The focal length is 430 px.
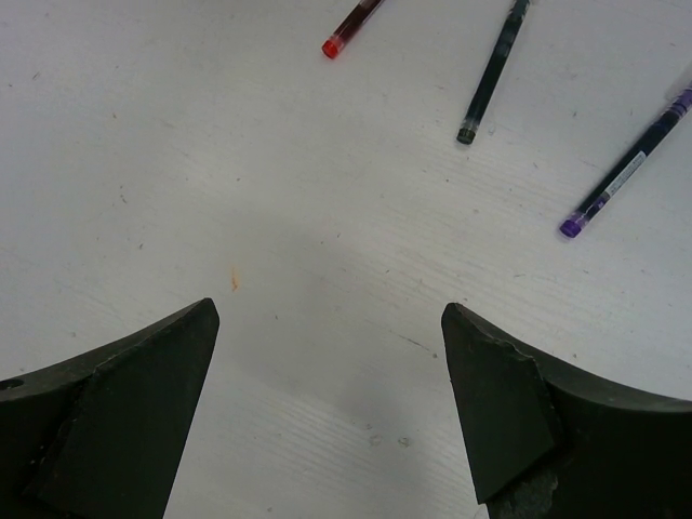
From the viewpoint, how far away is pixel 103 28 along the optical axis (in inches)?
11.05

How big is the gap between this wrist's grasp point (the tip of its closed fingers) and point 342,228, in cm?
10.2

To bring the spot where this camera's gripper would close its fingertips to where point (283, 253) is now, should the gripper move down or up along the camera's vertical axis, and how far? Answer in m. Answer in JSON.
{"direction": "up", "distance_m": 0.024}

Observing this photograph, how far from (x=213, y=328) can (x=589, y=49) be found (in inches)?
10.07

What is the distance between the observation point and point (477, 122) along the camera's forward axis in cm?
23.7

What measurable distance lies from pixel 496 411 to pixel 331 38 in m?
0.23

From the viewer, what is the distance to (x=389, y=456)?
22.4cm

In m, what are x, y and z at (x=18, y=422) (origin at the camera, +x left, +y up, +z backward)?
(0.048, -0.023, -0.061)

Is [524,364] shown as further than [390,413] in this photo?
No

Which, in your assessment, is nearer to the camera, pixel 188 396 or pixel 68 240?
pixel 188 396

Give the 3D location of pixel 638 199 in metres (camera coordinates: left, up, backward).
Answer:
(-0.159, 0.036, -0.228)

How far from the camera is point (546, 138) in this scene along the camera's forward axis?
9.37 inches

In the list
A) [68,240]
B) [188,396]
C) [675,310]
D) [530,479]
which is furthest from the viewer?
[68,240]

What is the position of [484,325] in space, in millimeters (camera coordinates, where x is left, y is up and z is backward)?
(-39, -17, -119)

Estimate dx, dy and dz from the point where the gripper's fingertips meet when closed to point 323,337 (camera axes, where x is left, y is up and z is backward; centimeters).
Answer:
(0.6, -2.4, -8.7)

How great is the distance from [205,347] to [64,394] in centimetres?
7.1

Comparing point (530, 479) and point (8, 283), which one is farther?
point (8, 283)

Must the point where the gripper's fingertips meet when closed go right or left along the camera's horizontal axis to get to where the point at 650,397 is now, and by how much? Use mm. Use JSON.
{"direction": "right", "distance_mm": 58}

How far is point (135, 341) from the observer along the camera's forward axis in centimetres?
10.4

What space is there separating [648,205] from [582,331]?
7.8 cm

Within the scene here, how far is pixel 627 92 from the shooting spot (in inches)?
9.31

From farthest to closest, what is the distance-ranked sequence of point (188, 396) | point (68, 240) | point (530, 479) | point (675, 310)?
point (68, 240)
point (675, 310)
point (188, 396)
point (530, 479)

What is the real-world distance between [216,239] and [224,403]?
0.10 m

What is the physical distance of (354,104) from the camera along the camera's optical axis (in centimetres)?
25.3

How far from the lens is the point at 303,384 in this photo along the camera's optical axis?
234 mm

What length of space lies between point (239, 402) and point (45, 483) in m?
0.17

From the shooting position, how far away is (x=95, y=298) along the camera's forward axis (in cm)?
25.5
